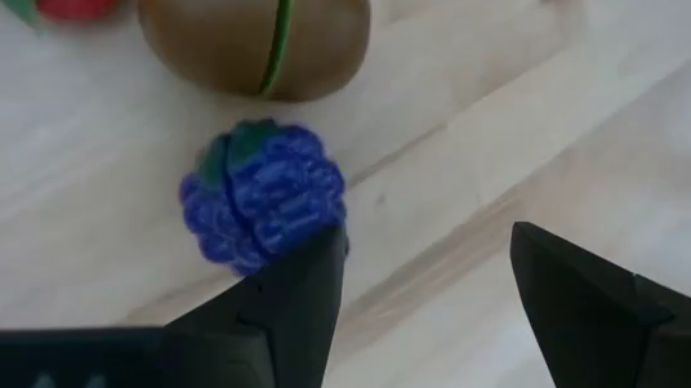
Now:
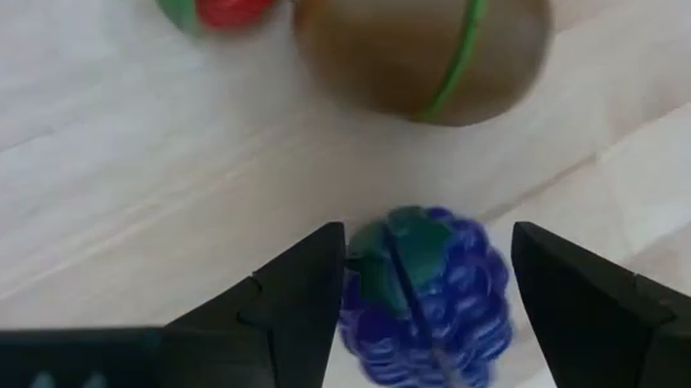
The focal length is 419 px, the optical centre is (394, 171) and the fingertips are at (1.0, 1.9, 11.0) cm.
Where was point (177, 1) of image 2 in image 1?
[19, 0]
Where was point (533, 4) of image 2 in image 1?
out of view
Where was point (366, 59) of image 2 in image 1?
[204, 47]
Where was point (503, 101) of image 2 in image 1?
[336, 79]
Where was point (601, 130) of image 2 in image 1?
[446, 103]
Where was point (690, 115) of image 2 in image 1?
[520, 87]
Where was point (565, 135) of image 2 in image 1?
[415, 109]
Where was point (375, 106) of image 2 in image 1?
[221, 86]
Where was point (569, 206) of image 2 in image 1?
[425, 168]
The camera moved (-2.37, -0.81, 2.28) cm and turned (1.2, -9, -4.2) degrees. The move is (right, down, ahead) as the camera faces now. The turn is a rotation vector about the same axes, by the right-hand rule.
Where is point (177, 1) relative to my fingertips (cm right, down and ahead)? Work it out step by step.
In image 1: (19, 0)
Lens distortion: small
Without the rotation = (19, 0) rotated by (-1.2, 9, 4.2) degrees = (137, 7)
Parallax in x = 137 - 177 = -40 px
Pixels from centre = 137 - 394 = -257 px
Depth = (focal length * move right - pixels from centre * move ahead) / parallax = (419 * (-2.37) - (-257) * 2.28) / (-40) = (-993.03 - (-585.96)) / (-40) = -407.07 / (-40) = 10.2 cm
Right of the camera = (x - centre x) * depth / focal length = (177 - 394) * 10.2 / 419 = -5.3 cm
Down from the camera = (y - centre y) * depth / focal length = (1 - 171) * 10.2 / 419 = -4.1 cm
From the fingertips = (right, down, depth) - fingertips = (-5.3, -4.1, 10.2) - (1.0, 1.9, 11.0) = (-6.3, -6.0, -0.8) cm
Would the fingertips close on that exact spot? no
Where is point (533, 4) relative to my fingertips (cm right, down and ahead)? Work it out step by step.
In image 1: out of view, so can't triangulate
Depth by eye ~ 9.7 cm
Right of the camera = (x - centre x) * depth / focal length = (533 - 394) * 9.7 / 419 = 3.2 cm
Down from the camera = (y - centre y) * depth / focal length = (4 - 171) * 9.7 / 419 = -3.9 cm
From the fingertips = (right, down, depth) - fingertips = (3.2, -3.9, 9.7) - (1.0, 1.9, 11.0) = (2.2, -5.8, -1.3) cm
Would the fingertips close on that exact spot? no
